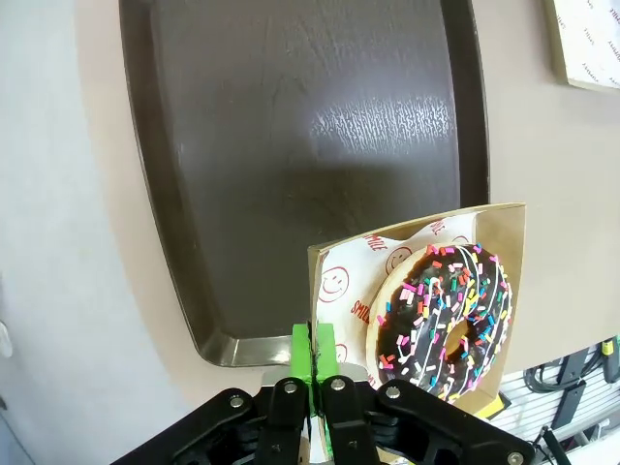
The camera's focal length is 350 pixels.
What depth does the camera see the spot at pixel (x=138, y=234) at? I need it in inches.
12 in
The spot at pixel (x=125, y=405) is further than the spot at pixel (x=312, y=129) by how much? I need it in inches.
8 in
Distance from camera to the spot at pixel (x=231, y=341) minus distance to the spot at pixel (x=461, y=336): what is it? I need it in inches.
7 in
Where along the depth axis is the spot at pixel (x=43, y=108), counting from the camera? I need it in inches.
11 in
What depth does the camera see the spot at pixel (x=439, y=141) at? I need it in inches.
11 in
If I drew a straight line from the spot at pixel (x=43, y=108) to the spot at pixel (x=138, y=234), how long would it be? I need it in inches.
7 in
